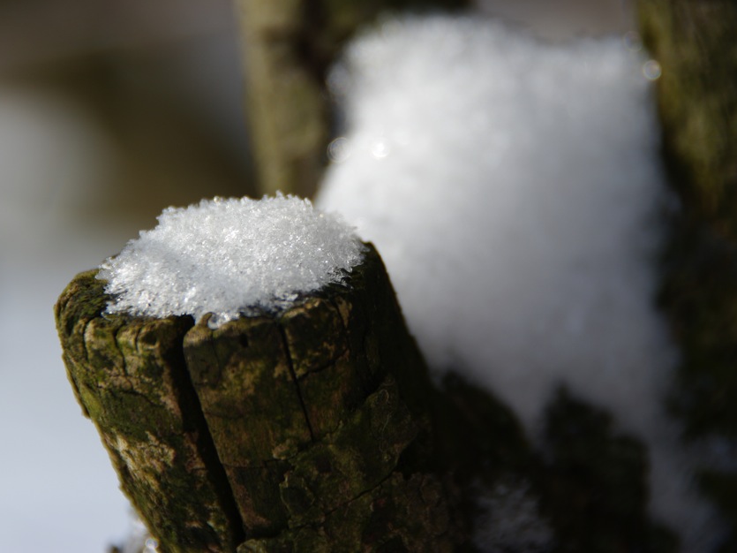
**How long is the rounded snow pile @ (229, 260), as best you can tell? No need to be exact.**
About 0.04 meters

**how far away is the rounded snow pile @ (229, 260) from the camera in this shot
No need to be exact.**
About 0.14 meters

